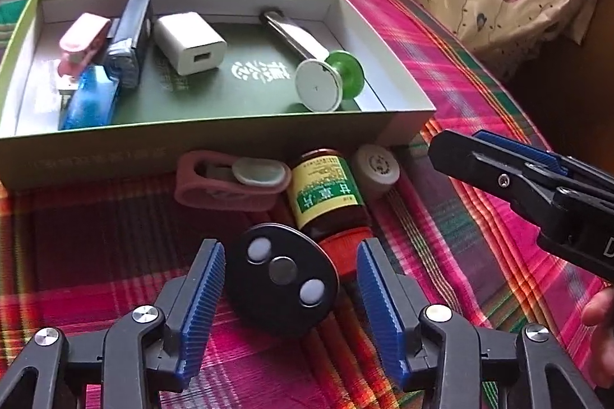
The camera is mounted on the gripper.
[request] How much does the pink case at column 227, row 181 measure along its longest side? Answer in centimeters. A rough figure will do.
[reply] 5 centimeters.
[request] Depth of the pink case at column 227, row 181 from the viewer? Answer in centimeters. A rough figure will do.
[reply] Roughly 14 centimeters.
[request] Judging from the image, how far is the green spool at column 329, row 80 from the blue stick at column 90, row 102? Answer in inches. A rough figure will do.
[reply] About 5 inches apart.
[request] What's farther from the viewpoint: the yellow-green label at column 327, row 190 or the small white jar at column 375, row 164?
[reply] The small white jar, by depth.
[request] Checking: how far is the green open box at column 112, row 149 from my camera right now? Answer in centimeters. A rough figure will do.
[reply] I'd say 13 centimeters.
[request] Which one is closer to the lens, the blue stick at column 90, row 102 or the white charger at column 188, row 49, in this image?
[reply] The blue stick is the nearer one.
